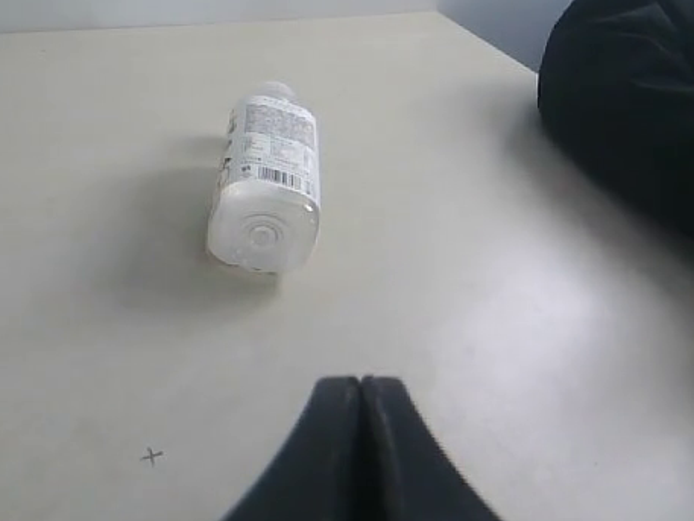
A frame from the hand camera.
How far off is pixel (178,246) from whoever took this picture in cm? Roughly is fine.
45 cm
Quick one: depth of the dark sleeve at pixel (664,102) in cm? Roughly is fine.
61 cm
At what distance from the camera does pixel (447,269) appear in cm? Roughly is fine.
52 cm
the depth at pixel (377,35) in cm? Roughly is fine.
86 cm
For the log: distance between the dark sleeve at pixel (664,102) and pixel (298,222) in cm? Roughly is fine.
35 cm
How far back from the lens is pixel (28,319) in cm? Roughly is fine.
38 cm
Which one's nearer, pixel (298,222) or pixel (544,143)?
Pixel (298,222)
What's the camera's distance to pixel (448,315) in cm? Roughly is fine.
49 cm
